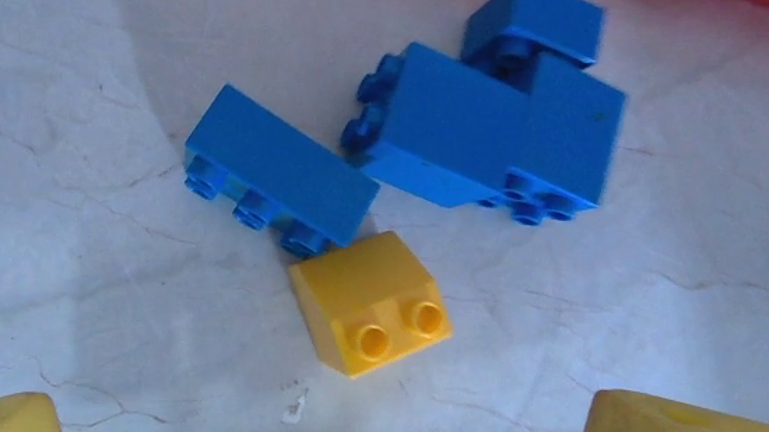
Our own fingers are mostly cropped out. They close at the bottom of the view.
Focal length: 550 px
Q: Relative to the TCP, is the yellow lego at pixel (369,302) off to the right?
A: Yes.
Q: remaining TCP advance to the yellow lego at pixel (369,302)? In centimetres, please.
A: 5.2 cm in the pointing direction.
